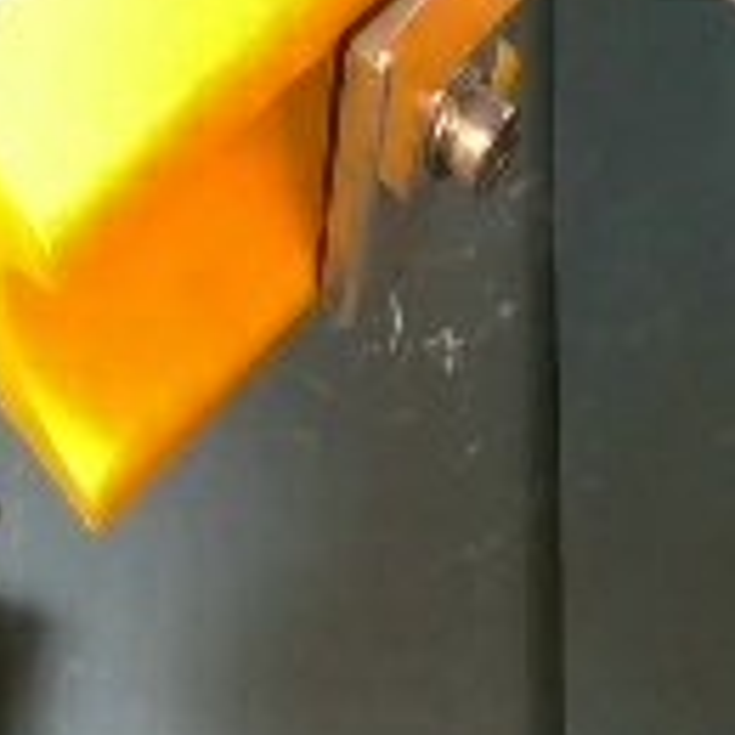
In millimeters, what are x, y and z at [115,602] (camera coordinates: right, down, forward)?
(-59, 42, 203)

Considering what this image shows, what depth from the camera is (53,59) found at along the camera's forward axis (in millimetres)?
101

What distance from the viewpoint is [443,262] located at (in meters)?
0.252

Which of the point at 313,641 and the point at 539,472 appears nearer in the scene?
the point at 313,641

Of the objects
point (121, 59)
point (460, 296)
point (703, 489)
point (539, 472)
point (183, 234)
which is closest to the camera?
point (121, 59)

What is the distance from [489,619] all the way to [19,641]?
4.27 inches

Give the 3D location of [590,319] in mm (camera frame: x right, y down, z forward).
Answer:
(53, -9, 224)

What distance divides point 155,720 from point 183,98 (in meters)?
0.125

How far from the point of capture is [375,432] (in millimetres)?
227

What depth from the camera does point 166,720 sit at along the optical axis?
0.192 meters

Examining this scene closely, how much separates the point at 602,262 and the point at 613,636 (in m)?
0.074

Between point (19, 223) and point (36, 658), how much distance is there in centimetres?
12.7

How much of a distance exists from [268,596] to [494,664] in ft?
0.170

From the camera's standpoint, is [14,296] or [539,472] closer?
[14,296]

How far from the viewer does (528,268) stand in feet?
0.830

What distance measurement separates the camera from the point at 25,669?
0.638 feet

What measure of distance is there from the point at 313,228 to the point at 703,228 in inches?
4.39

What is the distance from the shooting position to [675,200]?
0.221m

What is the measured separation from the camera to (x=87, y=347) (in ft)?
0.390

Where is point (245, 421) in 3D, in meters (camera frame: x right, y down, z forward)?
(-0.032, 0.010, 0.227)

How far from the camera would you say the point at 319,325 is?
0.792 ft

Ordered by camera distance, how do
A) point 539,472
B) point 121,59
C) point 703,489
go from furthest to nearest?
point 539,472, point 703,489, point 121,59

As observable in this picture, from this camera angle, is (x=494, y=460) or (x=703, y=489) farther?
(x=494, y=460)
